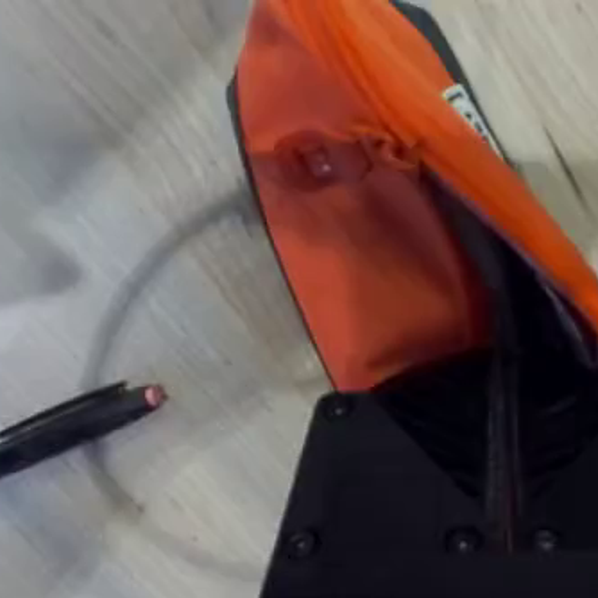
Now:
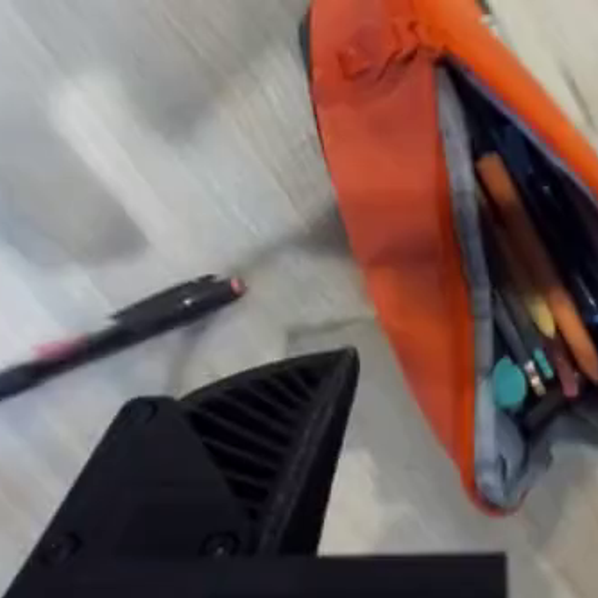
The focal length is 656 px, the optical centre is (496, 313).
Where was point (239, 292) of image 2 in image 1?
[154, 404]
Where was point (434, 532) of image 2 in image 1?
out of view
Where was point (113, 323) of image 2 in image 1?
[3, 441]
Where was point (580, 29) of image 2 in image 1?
[569, 89]
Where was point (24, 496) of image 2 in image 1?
out of view
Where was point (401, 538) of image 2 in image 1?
out of view
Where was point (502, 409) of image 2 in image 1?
hidden
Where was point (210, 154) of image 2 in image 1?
[118, 240]
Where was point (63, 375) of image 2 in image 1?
out of view
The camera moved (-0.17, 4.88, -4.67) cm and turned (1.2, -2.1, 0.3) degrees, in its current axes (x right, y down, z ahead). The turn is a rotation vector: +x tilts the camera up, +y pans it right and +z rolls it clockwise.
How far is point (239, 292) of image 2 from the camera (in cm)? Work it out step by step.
In image 1: (154, 404)
Lens distortion: small
Corrected for the turn = (154, 404) rotated by (-1.2, 2.1, -0.3) degrees = (184, 418)
Shift in y = 418 − 292 = 126 px
Pixels from centre = 418 − 313 = 105 px
Depth = (focal length × move down − pixels from centre × move ahead) ÷ shift = (656 × 4.88 − 105 × (-4.67)) ÷ 126 = (3201.28 − (-490.35)) ÷ 126 = 3691.63 ÷ 126 = 29.3 cm
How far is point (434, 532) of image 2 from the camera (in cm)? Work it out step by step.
In image 1: out of view, so can't triangulate
Depth by eye ≈ 33.2 cm
